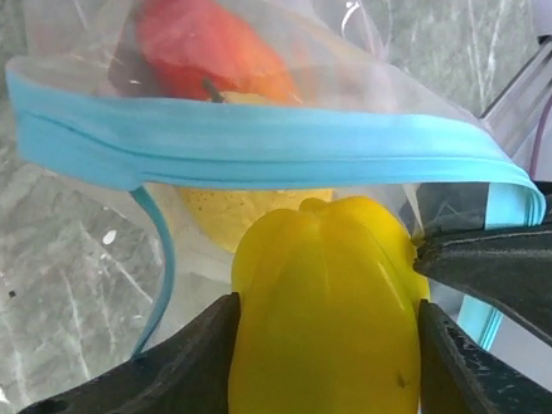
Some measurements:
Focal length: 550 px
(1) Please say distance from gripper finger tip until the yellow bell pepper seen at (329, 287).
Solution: 0.024 meters
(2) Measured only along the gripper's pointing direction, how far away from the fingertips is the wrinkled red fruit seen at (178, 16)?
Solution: 0.180 meters
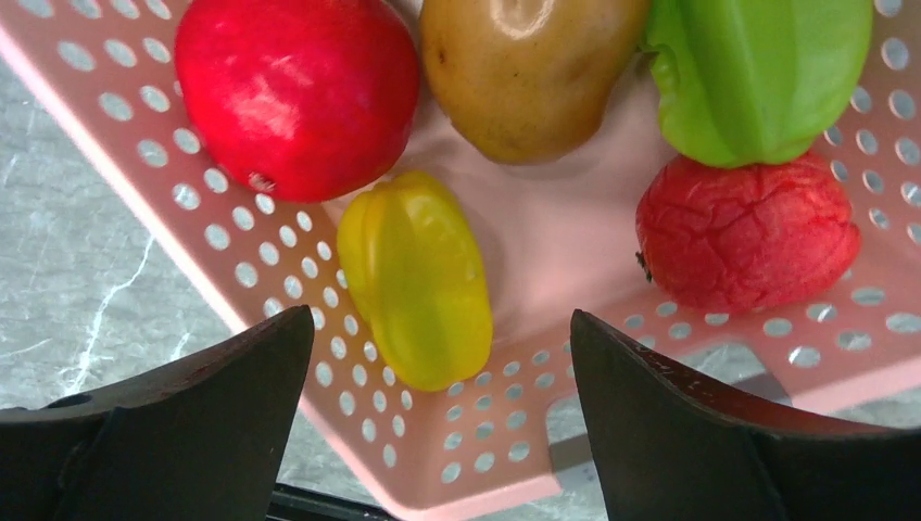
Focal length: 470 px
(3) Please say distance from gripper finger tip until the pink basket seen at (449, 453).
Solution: 0.075 meters
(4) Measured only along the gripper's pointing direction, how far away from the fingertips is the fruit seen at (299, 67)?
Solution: 0.038 meters
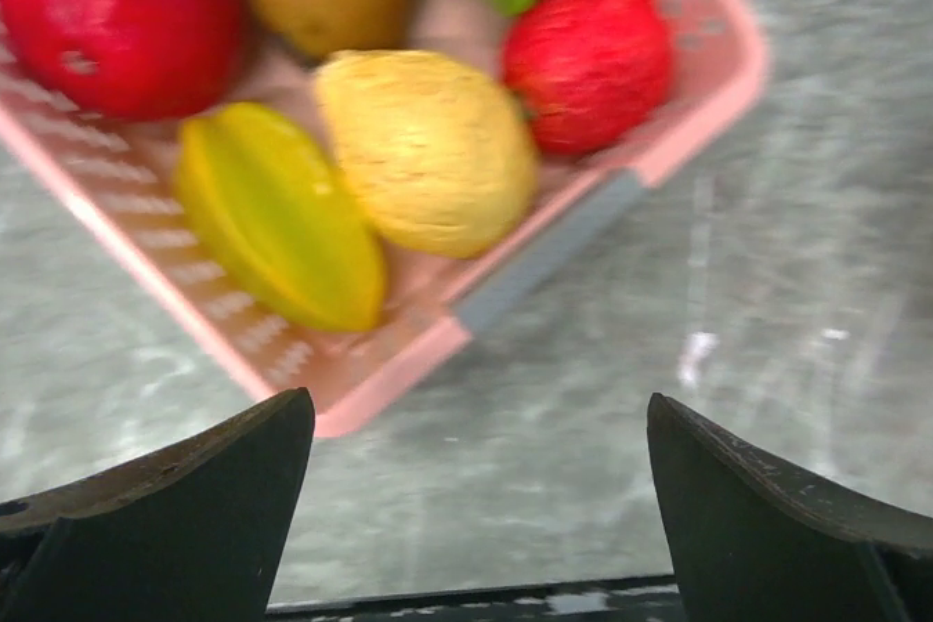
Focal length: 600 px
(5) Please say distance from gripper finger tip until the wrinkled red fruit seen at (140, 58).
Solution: 0.154 meters
